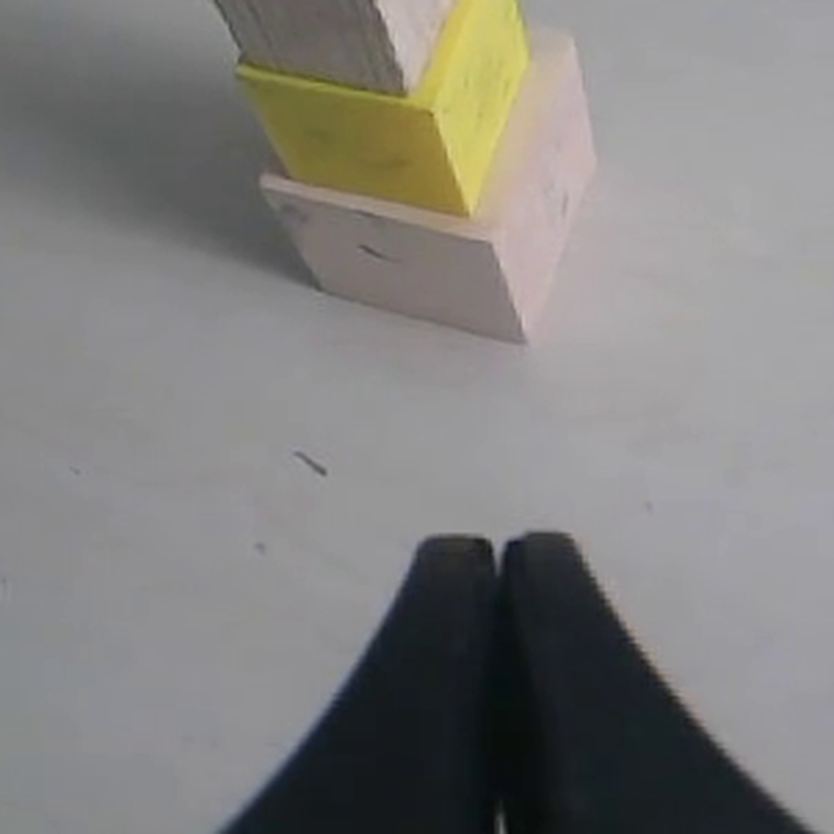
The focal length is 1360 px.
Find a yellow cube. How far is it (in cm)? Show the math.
Pixel: (415, 147)
Edges: (290, 174), (526, 42)
Apparent size = sqrt((526 - 290)^2 + (174 - 42)^2) = 270 px
Actual size: about 8.2 cm
Distance = focal length * actual size / apparent size = 1360 * 8.2 / 270 = 41.3 cm
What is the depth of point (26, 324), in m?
0.516
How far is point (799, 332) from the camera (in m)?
0.457
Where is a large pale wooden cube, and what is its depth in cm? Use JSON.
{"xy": [476, 272], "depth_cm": 42.9}
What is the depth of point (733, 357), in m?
0.458
